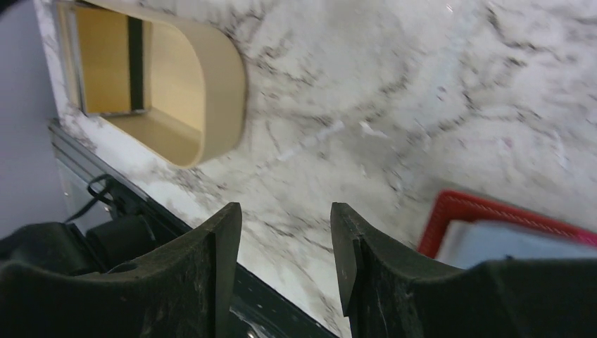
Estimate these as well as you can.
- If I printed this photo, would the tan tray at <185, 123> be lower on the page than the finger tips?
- No
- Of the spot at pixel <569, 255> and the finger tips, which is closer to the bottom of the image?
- The spot at pixel <569, 255>
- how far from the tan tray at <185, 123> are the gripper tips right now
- Approx. 17.2 cm
